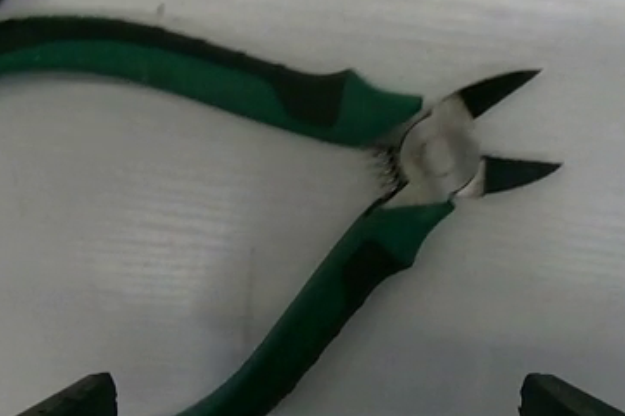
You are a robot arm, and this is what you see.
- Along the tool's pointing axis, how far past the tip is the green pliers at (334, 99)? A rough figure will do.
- 5 centimeters
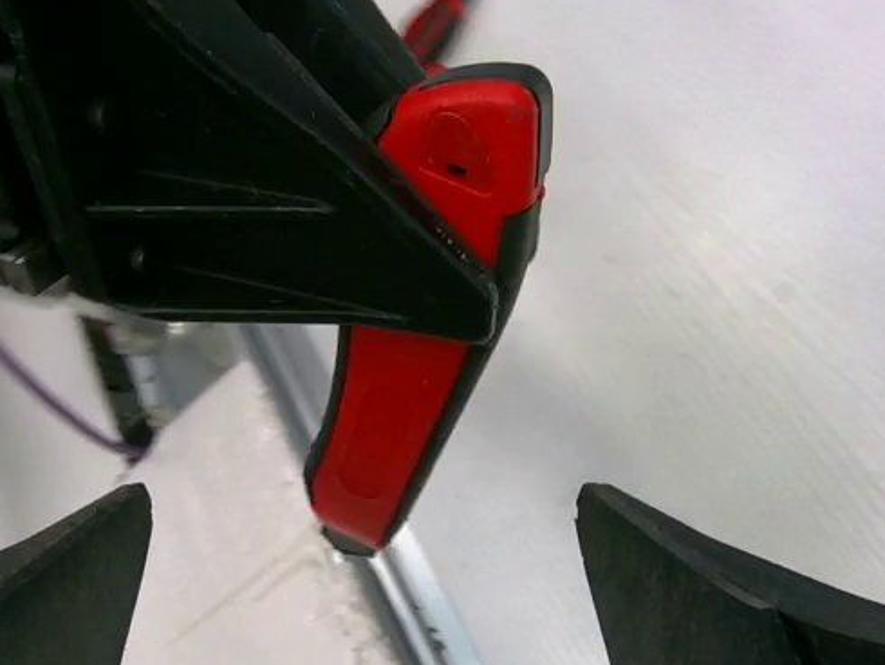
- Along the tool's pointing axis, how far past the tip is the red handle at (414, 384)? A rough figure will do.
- 2 centimeters
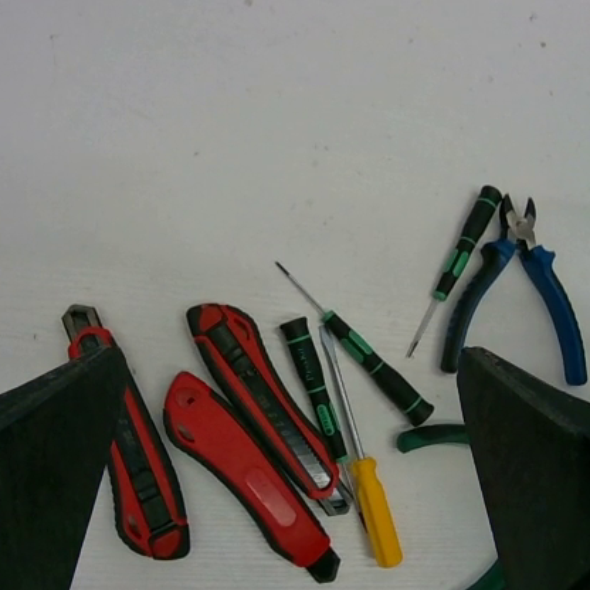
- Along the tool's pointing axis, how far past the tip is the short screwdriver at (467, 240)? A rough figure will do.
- 21 centimeters
